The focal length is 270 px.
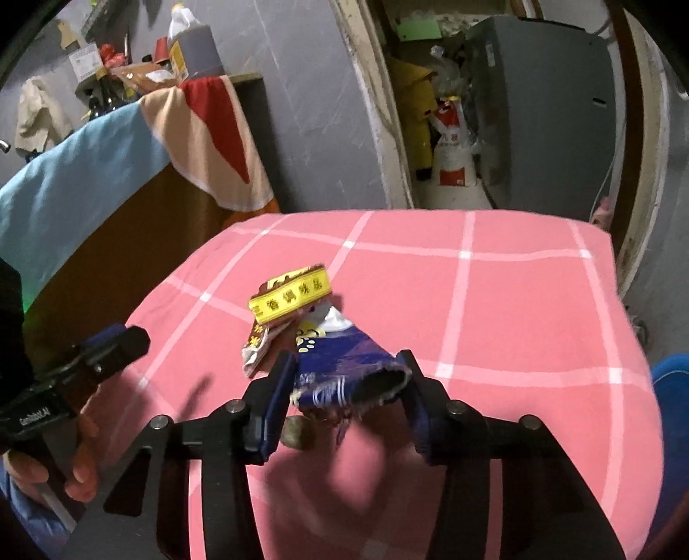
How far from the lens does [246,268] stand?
0.810 ft

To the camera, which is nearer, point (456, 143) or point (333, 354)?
point (333, 354)

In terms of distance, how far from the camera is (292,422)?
0.13 m

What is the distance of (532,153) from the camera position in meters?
0.63

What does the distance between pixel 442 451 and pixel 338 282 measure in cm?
16.3

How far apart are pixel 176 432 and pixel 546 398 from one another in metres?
0.16

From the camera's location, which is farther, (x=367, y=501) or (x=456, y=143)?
(x=456, y=143)

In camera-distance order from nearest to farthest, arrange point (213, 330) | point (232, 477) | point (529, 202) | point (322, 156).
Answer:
point (232, 477) → point (213, 330) → point (322, 156) → point (529, 202)

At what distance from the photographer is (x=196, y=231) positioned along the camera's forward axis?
1.169ft

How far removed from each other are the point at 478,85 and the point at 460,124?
299mm

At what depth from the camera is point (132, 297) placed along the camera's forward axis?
265mm

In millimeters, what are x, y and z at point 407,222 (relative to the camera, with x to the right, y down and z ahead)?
(64, -63, 248)

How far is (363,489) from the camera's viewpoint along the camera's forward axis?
0.10 metres

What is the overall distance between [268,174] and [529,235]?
23.59 inches

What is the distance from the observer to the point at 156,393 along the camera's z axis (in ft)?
0.53

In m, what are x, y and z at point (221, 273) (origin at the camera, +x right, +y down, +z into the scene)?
(-0.122, -0.014, 0.249)

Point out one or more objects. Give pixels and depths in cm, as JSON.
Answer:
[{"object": "tabletop", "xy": [517, 302], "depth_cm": 14.7}]

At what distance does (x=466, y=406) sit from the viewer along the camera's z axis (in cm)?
7.3
